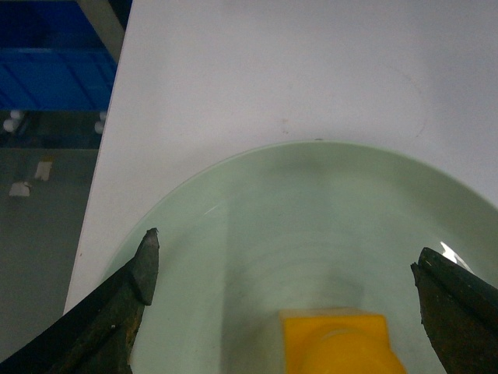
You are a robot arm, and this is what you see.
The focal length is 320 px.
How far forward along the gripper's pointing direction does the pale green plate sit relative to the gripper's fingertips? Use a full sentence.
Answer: The pale green plate lies ahead of the gripper tips, along the gripper axis, by 1.5 in.
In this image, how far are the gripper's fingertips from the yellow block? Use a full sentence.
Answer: The Euclidean distance from the gripper fingertips to the yellow block is 1.1 in.
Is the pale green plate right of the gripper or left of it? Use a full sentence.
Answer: To reach the pale green plate, the hand has to go right.
